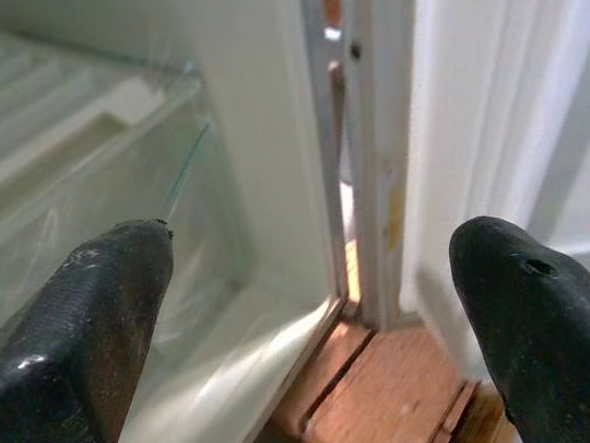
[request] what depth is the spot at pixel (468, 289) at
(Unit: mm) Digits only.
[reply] 93
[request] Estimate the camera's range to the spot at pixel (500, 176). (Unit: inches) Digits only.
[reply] 11.2
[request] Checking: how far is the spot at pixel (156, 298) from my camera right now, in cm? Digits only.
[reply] 9.2
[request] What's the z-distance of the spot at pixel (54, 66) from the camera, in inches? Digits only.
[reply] 10.9
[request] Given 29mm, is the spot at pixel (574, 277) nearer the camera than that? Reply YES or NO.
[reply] NO
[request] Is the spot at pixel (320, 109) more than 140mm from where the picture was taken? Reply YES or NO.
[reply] YES
